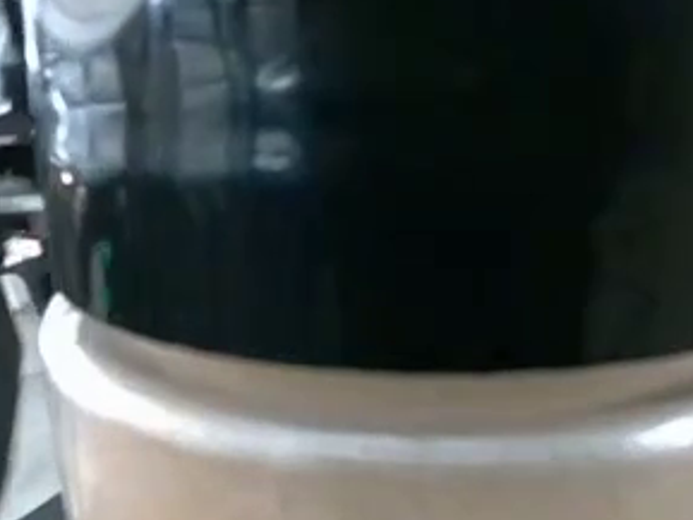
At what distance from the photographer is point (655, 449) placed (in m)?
0.06

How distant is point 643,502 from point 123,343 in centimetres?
4.0

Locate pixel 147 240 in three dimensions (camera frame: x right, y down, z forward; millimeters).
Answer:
(-15, -1, 58)

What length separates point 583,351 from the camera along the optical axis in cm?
5.4

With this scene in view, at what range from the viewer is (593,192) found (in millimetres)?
53

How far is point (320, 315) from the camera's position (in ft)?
0.18

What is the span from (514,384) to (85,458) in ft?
0.11

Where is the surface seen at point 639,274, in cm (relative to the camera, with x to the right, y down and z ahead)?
(2.0, 0.1, 5.4)

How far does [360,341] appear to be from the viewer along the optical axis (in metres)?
0.05

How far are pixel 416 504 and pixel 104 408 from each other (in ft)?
0.08

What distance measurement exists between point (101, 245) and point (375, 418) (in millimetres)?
25

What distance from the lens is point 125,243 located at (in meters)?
0.06

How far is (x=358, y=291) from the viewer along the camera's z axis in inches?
2.09

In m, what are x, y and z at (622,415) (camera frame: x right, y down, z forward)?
(0.019, 0.011, 0.056)

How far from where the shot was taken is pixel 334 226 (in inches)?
2.08

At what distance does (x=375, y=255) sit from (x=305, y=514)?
0.061ft

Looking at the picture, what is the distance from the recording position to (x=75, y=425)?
59 millimetres

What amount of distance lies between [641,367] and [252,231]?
29mm
